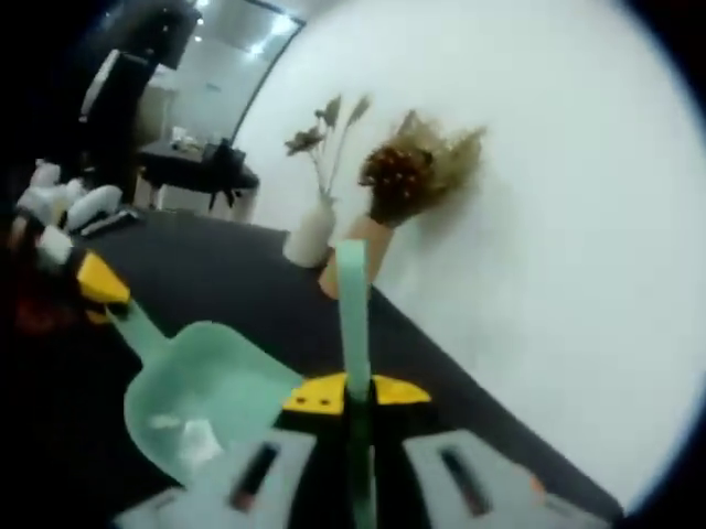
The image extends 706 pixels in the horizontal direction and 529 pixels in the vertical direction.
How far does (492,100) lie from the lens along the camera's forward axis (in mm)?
322

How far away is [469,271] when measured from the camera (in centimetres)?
36.5

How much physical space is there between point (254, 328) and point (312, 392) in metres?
0.178

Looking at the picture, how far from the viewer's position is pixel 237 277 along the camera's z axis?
0.290m

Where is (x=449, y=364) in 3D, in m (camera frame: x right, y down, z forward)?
(0.146, 0.165, 0.344)

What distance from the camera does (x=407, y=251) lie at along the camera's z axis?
1.488 ft

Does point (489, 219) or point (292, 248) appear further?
point (292, 248)

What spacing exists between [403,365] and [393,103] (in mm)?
602

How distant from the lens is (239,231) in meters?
0.417

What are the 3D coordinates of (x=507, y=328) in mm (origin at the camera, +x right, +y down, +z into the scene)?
(234, 102, 309)

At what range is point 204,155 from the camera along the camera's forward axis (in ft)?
2.698

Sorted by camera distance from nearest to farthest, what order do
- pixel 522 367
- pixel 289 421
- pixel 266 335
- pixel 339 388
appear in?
pixel 289 421 < pixel 339 388 < pixel 266 335 < pixel 522 367

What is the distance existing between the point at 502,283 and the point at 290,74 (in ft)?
5.289

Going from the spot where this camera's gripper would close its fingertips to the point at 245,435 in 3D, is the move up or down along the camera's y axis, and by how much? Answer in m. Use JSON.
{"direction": "down", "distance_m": 0.069}

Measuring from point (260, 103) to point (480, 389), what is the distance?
204.1cm

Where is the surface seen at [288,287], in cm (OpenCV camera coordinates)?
(-11.1, 3.2, 33.7)

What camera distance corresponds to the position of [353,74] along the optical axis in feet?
2.051

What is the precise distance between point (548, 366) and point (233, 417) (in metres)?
0.410

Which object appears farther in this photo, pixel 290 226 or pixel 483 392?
pixel 290 226

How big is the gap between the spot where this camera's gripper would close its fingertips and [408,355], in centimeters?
21.6

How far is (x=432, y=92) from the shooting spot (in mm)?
417

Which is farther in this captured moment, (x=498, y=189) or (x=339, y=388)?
(x=498, y=189)

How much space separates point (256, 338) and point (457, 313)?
0.318m

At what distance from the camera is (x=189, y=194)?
1.626 meters

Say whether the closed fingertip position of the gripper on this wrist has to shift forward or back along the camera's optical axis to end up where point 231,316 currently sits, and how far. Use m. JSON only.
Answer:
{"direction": "forward", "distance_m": 0.096}

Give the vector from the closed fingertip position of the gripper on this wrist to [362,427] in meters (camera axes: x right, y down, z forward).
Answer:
(-0.011, 0.021, -0.037)

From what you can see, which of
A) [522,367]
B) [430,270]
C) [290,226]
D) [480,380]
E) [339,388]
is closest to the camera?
[339,388]
